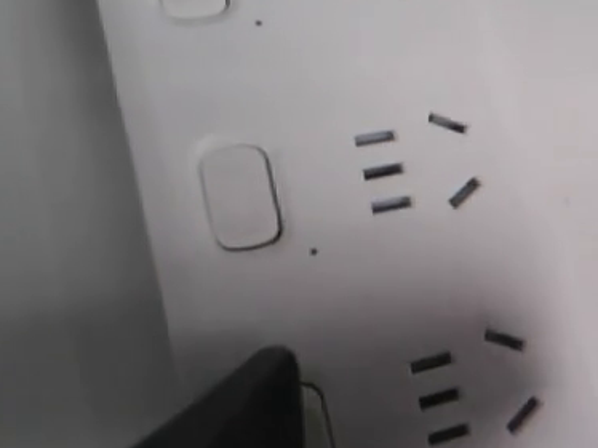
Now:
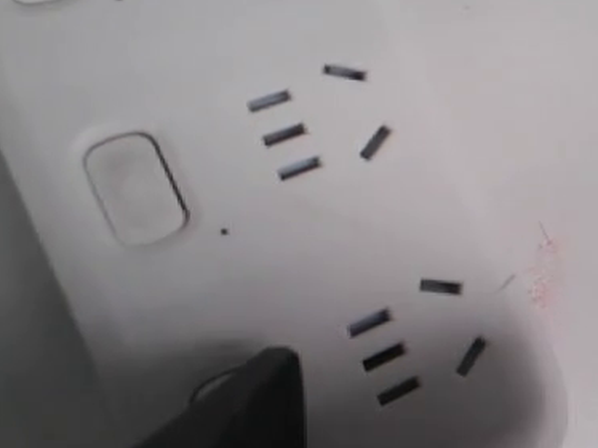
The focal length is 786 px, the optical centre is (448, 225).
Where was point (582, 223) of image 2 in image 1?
out of view
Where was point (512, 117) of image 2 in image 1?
out of view
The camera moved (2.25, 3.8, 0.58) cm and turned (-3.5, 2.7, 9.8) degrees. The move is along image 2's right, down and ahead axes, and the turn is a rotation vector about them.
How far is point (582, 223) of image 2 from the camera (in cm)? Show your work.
In image 1: out of view, so can't triangulate
Depth by eye ≈ 18.0 cm
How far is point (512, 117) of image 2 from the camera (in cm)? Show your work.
In image 1: out of view, so can't triangulate
Depth by eye ≈ 17.7 cm
